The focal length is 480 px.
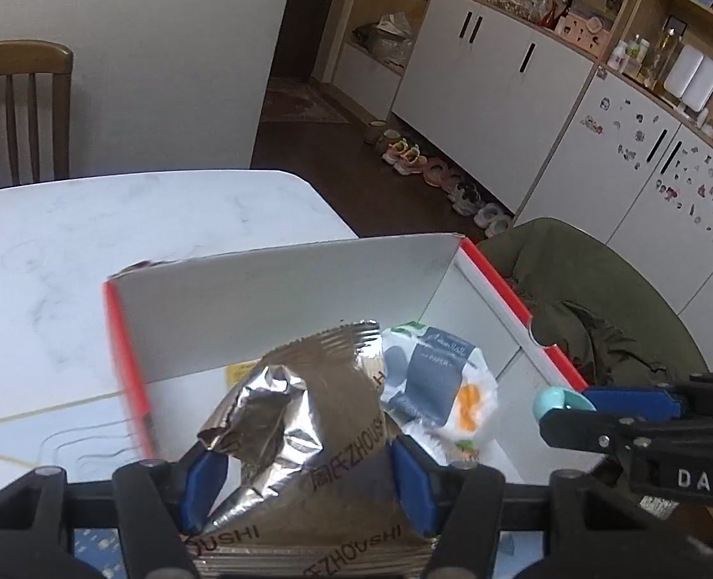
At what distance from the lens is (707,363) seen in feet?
4.605

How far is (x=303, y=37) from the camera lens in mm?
2795

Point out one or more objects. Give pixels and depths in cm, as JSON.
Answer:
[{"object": "crumpled foil snack packet", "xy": [317, 408], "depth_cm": 12.9}]

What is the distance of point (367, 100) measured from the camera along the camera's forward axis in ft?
9.012

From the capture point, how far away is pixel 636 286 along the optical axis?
64.3cm

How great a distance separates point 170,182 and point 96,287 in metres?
0.186

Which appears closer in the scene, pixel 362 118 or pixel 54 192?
pixel 54 192

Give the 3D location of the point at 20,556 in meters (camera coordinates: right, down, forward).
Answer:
(-0.049, 0.039, 0.049)

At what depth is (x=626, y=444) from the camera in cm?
15.6

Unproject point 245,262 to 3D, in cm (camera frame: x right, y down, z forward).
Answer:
(-6.9, -1.7, 29.5)

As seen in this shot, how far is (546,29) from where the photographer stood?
1744mm

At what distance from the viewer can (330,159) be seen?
231.2cm

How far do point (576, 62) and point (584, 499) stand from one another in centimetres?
203.1

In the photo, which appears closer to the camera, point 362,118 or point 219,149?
point 219,149

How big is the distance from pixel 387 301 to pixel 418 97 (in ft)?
7.452

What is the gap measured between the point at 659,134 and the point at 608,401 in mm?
1704

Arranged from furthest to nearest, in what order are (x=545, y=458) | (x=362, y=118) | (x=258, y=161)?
(x=362, y=118), (x=258, y=161), (x=545, y=458)

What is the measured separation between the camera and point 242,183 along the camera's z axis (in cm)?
55.0
